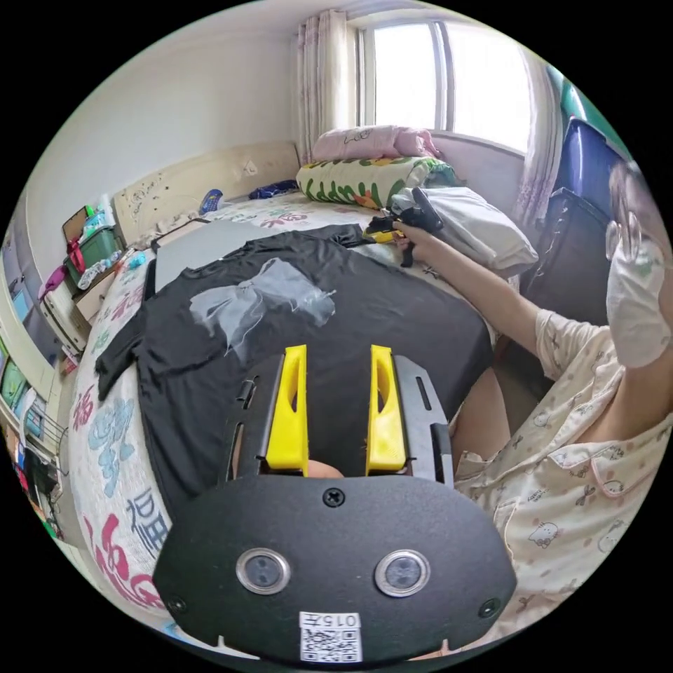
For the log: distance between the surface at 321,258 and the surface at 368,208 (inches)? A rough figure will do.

57 inches

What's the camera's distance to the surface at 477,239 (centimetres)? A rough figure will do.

76 centimetres

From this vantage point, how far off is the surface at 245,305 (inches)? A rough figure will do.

27 inches

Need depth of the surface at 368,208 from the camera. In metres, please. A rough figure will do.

1.82 metres

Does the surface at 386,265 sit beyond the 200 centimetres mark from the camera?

no

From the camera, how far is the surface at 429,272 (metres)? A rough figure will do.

0.88 metres

